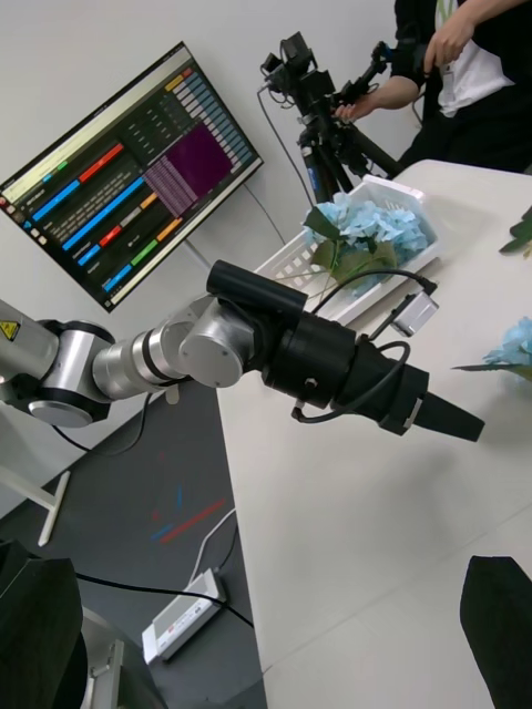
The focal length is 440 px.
Give me the range from the camera to point <120, 524>. Answer in cm.
Answer:
About 228.7 cm.
Kindly provide the distance between point <120, 524> and point <223, 355>. Answer in cm.
Answer:
About 220.8 cm.
Point <147, 653> nearer to the lens than point <350, 649>?
Answer:
No.
Tell me the distance between point <147, 653> and point <206, 310>. Answer in cm.
Answer:
About 151.1 cm.
Is point <228, 686> more remote from the camera than point <223, 355>?
Answer:
Yes.
Find the depth of point <206, 310>. Answer in cm.
Answer:
About 41.8 cm.
Find the depth of point <328, 172>. Answer in cm.
Answer:
About 115.1 cm.
What's the straight distance from point <350, 649> over to point <328, 172> in cm?
Answer:
About 106.8 cm.
